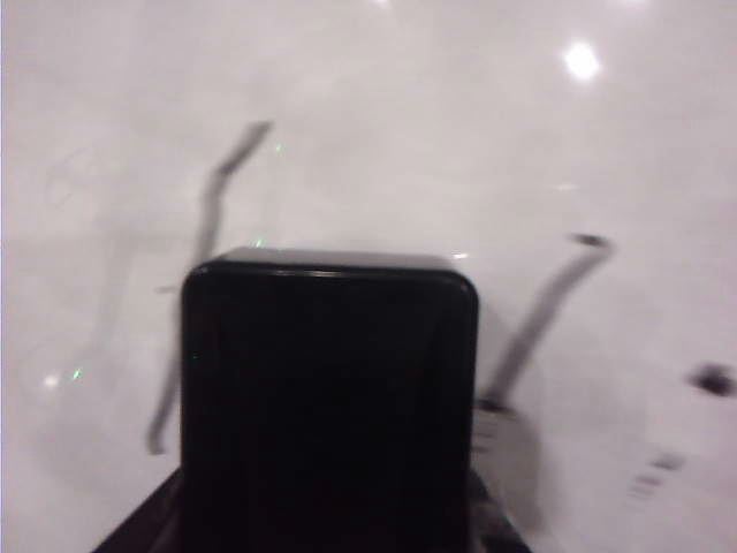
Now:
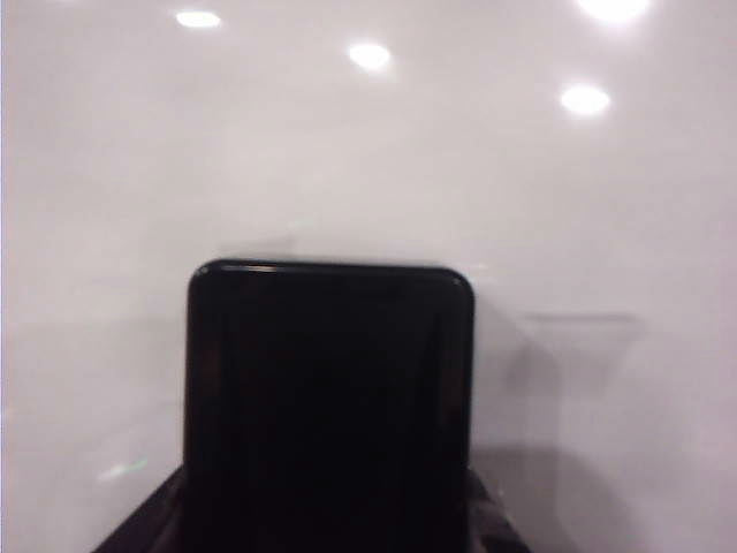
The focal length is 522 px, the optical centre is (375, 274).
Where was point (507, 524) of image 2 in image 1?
on the gripper
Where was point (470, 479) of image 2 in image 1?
on the gripper
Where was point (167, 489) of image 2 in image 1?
on the gripper
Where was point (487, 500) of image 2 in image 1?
on the gripper
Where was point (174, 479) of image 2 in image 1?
on the gripper
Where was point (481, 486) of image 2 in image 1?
on the gripper
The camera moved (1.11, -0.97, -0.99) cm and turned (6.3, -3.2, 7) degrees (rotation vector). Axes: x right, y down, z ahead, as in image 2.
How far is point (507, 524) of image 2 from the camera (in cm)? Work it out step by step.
Match in image 1: it moves with the camera, so can't triangulate
Estimated depth ≈ 8.6 cm
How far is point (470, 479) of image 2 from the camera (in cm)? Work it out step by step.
Match in image 1: it moves with the camera, so can't triangulate
Estimated depth ≈ 10.1 cm
